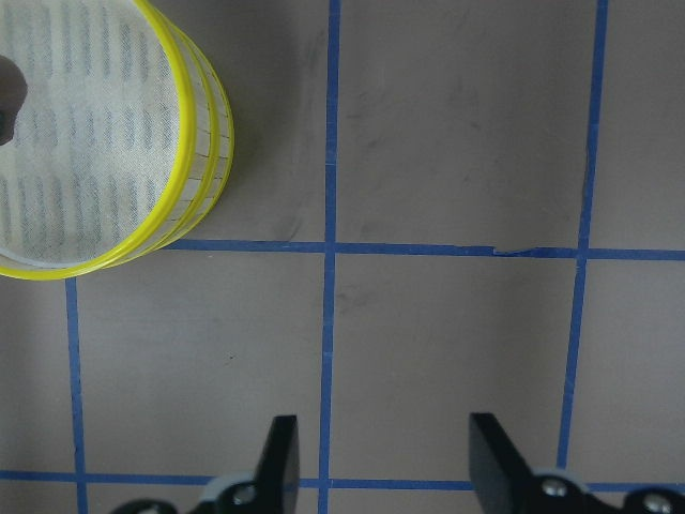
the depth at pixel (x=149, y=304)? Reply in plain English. 46.9 cm, roughly.
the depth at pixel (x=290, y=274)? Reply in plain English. Pixel (x=290, y=274) sits about 46.5 cm away.
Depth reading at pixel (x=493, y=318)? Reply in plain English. It's 47.2 cm away.
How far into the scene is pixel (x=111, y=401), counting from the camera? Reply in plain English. I'd say 48.2 cm.
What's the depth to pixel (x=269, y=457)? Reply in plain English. Looks like 12.2 cm.
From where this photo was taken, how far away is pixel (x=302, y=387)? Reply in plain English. 48.1 cm from the camera.
